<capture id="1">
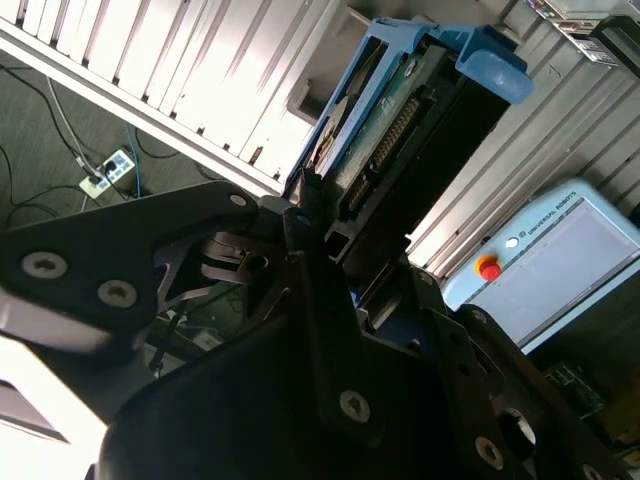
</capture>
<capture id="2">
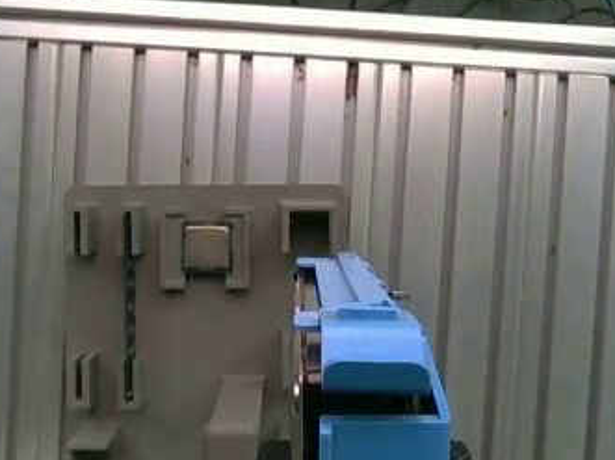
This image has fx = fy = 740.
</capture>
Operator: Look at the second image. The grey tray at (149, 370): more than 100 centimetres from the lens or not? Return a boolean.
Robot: false
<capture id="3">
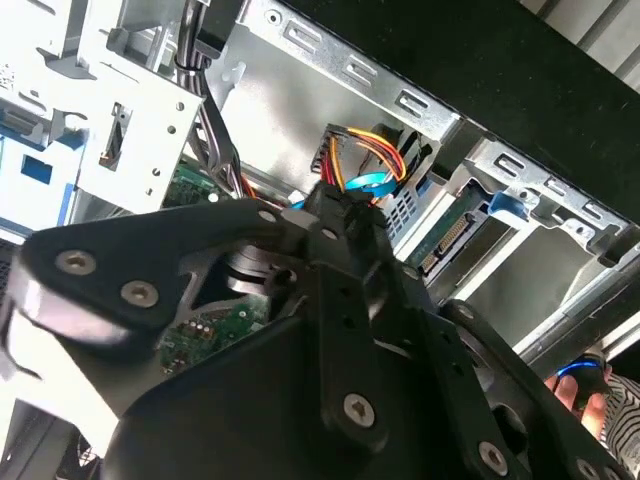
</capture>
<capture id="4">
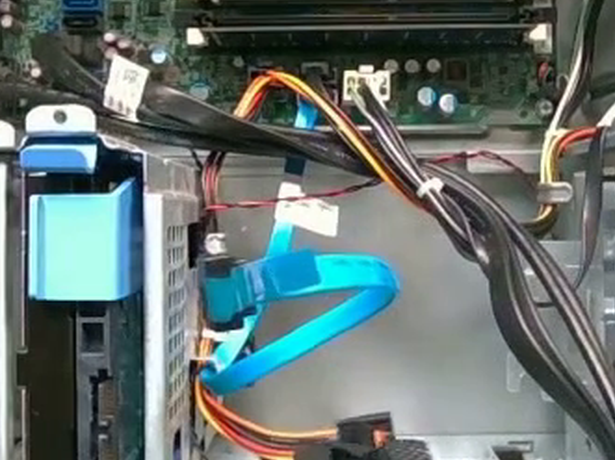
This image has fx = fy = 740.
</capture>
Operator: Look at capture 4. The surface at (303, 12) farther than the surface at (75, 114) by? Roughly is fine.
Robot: Relative to the surface at (75, 114), the surface at (303, 12) is further back by 13 centimetres.
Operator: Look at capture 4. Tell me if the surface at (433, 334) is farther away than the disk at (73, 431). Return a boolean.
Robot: true
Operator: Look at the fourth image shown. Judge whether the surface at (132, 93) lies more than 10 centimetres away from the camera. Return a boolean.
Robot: true
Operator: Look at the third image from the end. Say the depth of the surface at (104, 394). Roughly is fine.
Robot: The image puts the surface at (104, 394) at a depth of 55 centimetres.
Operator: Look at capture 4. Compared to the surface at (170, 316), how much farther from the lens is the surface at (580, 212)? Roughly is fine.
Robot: Compared with the surface at (170, 316), the surface at (580, 212) is farther from the lens by 7 centimetres.
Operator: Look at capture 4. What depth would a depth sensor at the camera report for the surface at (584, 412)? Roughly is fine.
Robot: The camera is separated from the surface at (584, 412) by 21 centimetres.
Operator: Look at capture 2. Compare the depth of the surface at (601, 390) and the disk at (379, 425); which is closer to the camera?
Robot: In the depth comparison of the surface at (601, 390) and the disk at (379, 425), the closer one is the disk at (379, 425).
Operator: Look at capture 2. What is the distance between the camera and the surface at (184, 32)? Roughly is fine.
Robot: In camera coordinates, the surface at (184, 32) has a depth of 55 centimetres.
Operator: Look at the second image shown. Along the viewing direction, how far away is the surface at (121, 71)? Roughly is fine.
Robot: Along the camera's viewing axis, the surface at (121, 71) is 55 centimetres out.
